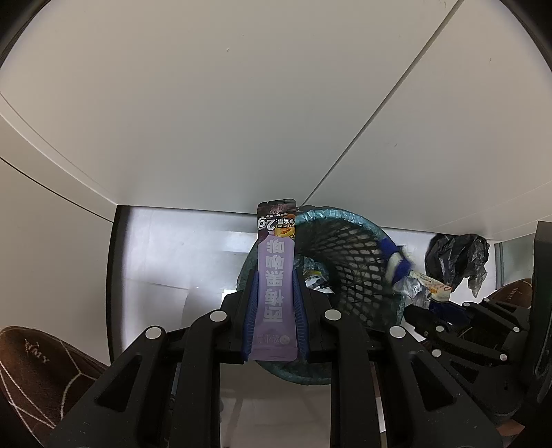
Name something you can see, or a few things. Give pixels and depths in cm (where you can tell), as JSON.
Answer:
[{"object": "tall purple sachet", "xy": [277, 272], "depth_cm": 11.9}, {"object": "mesh waste basket", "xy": [348, 262]}]

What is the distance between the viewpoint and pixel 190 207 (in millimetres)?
421

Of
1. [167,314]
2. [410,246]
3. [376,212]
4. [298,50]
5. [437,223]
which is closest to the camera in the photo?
[298,50]

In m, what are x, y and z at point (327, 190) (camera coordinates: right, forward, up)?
(0.077, 0.299, 0.052)

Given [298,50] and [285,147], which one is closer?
[298,50]

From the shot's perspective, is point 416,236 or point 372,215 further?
point 416,236

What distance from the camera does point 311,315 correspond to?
8.1 cm

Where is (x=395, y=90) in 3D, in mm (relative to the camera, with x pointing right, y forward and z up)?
(87, 110, 98)

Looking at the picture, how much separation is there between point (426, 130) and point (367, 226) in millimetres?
193

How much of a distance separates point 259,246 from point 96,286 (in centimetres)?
44.8

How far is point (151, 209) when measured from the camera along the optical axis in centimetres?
52.3

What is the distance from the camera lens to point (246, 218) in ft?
1.801

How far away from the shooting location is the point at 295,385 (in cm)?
47.3

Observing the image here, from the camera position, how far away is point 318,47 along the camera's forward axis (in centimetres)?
9.0

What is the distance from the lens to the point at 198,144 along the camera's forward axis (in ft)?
0.653

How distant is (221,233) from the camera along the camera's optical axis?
1.754 feet

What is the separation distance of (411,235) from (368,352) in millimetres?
693

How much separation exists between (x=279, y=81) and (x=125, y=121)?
15.0cm
